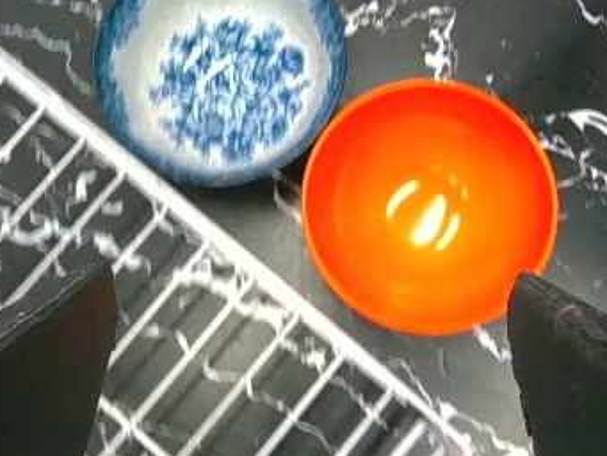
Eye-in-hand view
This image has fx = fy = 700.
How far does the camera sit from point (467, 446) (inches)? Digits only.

13.5

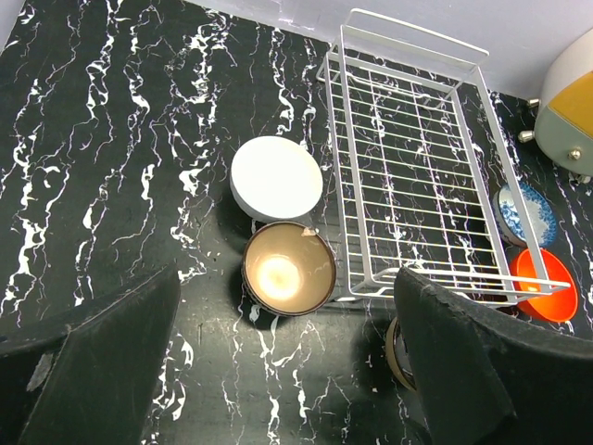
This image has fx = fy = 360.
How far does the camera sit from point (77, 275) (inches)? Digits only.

15.6

